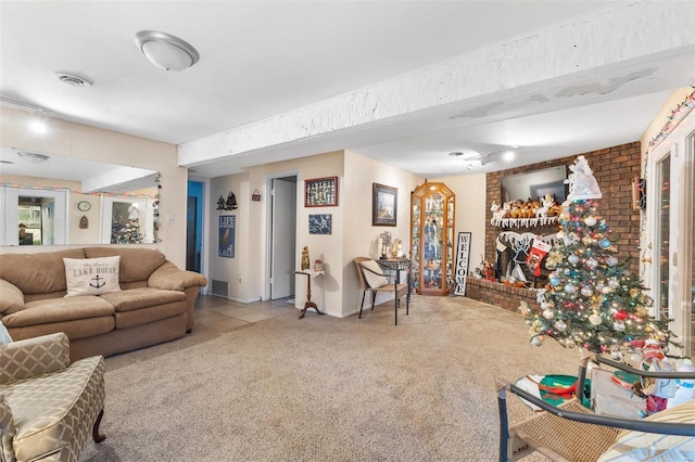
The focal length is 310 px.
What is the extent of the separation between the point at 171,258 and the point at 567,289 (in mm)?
4499

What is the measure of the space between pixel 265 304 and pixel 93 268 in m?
2.36

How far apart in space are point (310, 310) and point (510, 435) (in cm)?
355

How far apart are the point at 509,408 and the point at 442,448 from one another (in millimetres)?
716

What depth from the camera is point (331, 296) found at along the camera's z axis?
447 cm

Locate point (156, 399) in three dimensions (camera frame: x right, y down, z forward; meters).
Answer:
(-1.34, 1.19, 2.21)

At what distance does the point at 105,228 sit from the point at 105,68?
6.86 ft

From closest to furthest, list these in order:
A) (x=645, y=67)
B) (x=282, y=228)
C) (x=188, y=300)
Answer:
1. (x=645, y=67)
2. (x=188, y=300)
3. (x=282, y=228)

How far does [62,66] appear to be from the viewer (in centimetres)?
228

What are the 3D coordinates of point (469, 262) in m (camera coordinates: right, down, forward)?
(2.34, 0.61, 6.02)

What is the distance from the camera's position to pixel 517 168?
5.27m

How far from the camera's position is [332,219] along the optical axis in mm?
4438

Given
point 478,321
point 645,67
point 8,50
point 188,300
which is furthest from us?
point 478,321

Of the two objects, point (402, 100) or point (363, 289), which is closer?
point (402, 100)

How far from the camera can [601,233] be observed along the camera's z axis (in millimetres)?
2273

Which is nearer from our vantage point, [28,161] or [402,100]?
[402,100]

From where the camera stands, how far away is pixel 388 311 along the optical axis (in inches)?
184

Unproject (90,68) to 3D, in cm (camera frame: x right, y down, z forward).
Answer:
(-189, -119, 231)

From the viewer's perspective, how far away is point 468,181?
6043 millimetres

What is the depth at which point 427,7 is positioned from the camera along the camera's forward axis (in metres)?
1.62

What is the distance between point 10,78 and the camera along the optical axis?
246 cm

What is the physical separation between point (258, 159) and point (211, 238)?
209 cm

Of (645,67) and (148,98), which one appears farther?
(148,98)
